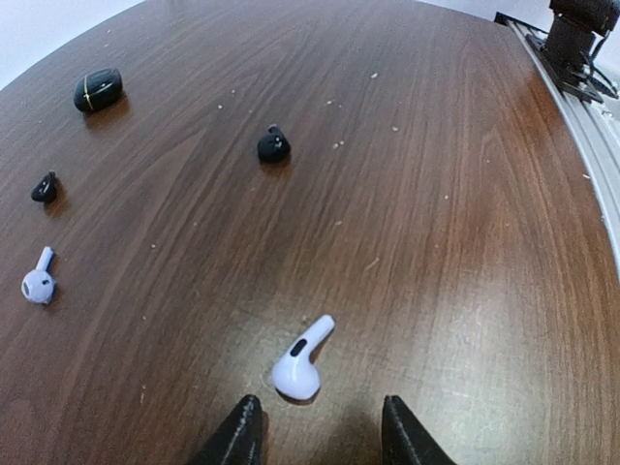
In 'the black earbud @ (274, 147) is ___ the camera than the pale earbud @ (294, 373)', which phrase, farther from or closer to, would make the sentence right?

farther from

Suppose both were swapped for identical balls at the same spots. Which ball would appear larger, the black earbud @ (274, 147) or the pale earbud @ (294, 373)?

the pale earbud

